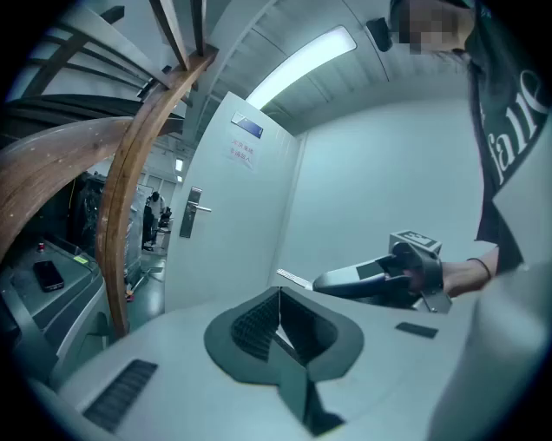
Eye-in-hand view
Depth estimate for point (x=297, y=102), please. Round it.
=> 52 in
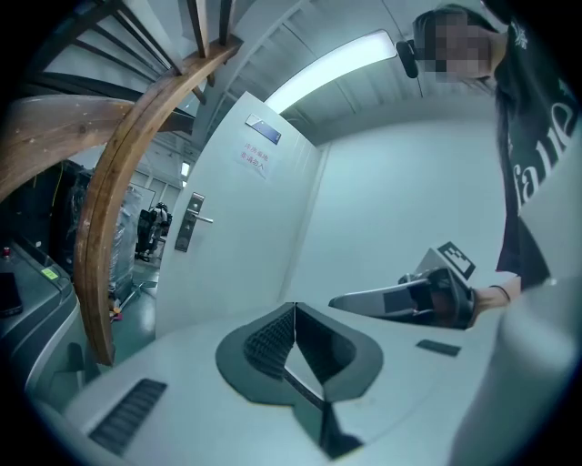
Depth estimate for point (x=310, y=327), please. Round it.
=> 3 in
